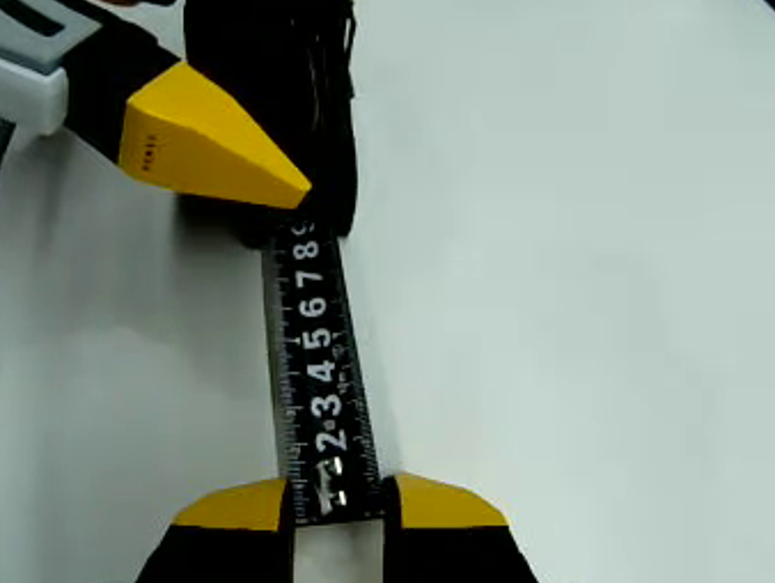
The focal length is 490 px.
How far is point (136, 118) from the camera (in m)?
0.11
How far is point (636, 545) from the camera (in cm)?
10.4
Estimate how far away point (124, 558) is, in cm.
11.5
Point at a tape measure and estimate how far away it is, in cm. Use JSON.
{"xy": [322, 412], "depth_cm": 11.4}
